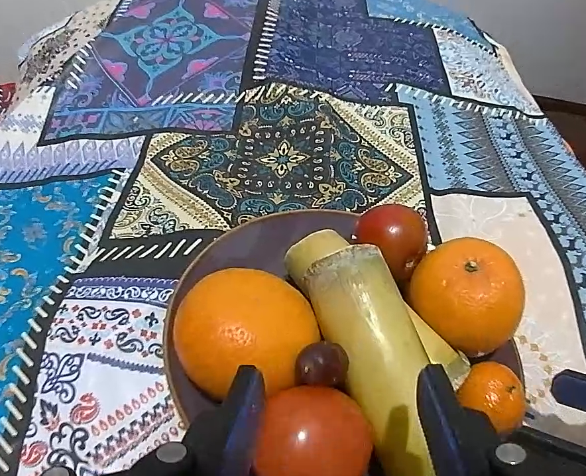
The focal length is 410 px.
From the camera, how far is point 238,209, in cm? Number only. 26.9
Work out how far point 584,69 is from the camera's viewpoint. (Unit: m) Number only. 1.549
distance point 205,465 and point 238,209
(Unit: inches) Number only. 8.1
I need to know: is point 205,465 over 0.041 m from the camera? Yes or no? yes
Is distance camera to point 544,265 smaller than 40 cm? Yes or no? yes
